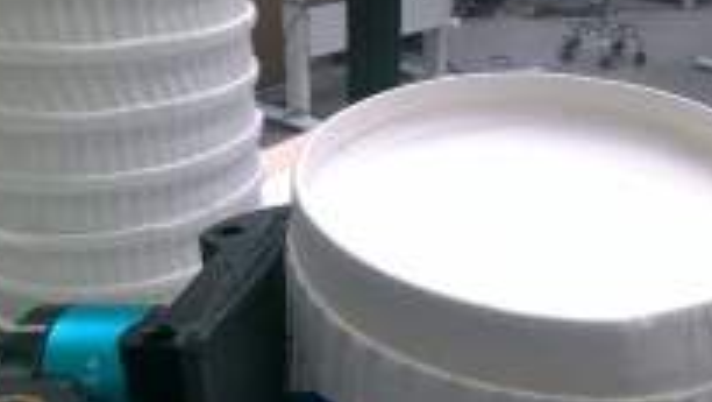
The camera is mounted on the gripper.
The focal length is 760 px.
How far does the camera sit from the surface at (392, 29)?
1509 mm.
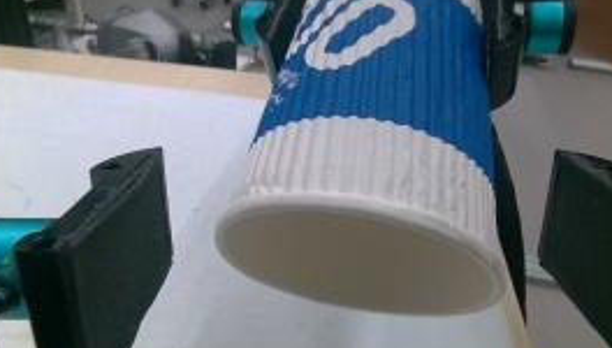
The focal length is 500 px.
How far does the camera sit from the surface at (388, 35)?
123 mm.
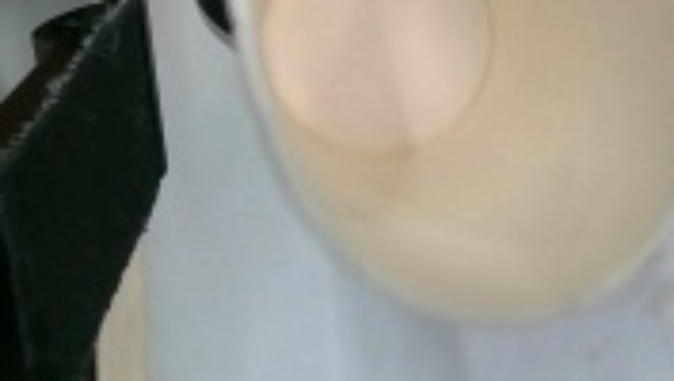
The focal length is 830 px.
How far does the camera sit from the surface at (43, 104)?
80 mm.
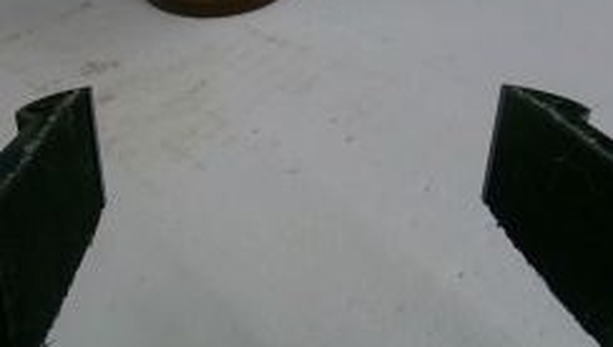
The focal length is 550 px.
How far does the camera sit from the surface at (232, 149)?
250 mm.
